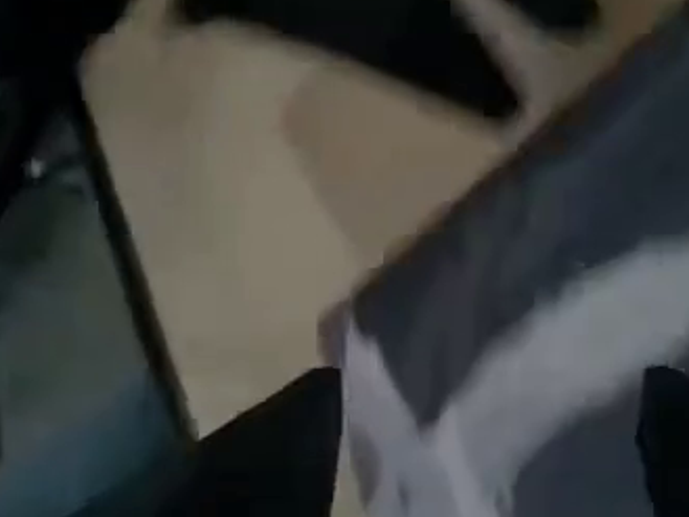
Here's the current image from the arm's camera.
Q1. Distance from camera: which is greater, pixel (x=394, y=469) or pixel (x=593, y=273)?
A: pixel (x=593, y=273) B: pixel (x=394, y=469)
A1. B

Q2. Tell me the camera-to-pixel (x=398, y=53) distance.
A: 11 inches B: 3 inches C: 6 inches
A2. C

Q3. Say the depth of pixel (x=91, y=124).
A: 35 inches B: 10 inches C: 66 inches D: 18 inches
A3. D

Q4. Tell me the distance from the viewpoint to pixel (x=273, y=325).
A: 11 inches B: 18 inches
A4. A

